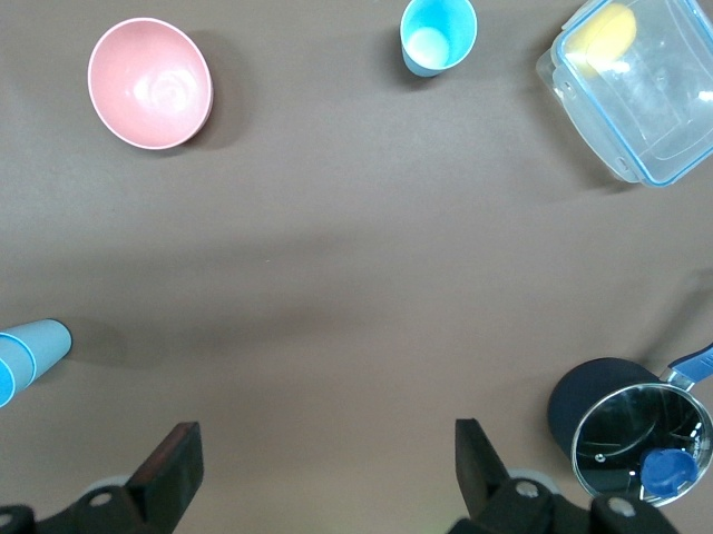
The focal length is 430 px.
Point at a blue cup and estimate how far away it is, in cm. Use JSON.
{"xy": [439, 28], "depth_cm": 49.7}
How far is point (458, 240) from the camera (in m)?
0.555
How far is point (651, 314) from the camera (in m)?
0.572
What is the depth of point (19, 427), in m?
0.620
